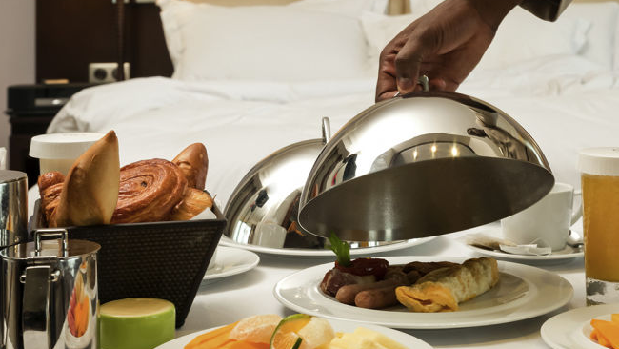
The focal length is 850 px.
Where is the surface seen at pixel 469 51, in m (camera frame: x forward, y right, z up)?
(1.11, 0.21, 0.16)

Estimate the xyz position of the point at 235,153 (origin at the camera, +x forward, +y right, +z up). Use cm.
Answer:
(216, -19, 5)

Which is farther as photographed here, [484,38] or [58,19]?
[58,19]

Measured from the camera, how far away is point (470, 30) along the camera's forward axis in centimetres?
102

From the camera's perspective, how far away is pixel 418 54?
2.93 feet

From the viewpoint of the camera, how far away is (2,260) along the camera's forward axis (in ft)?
2.25

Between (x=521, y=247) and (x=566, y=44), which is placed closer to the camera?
(x=521, y=247)

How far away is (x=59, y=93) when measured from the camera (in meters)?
3.81

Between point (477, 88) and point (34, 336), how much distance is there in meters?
2.45

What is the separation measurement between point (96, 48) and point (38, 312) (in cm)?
389

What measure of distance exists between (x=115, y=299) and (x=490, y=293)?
0.40m

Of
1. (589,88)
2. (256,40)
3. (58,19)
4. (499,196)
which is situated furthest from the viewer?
(58,19)

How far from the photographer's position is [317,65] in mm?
3650

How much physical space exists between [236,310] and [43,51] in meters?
3.73

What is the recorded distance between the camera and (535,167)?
2.80ft

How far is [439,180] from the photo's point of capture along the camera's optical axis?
90 cm

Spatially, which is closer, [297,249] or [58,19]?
[297,249]

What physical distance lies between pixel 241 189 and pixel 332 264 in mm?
193

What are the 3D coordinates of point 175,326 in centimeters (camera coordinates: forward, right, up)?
(88, -14, -16)

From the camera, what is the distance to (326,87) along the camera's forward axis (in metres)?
3.15

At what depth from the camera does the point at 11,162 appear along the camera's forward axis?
3.59m

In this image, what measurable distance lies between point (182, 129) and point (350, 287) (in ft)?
5.45

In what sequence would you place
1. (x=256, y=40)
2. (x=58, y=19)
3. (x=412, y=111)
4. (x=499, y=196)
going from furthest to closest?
(x=58, y=19)
(x=256, y=40)
(x=499, y=196)
(x=412, y=111)
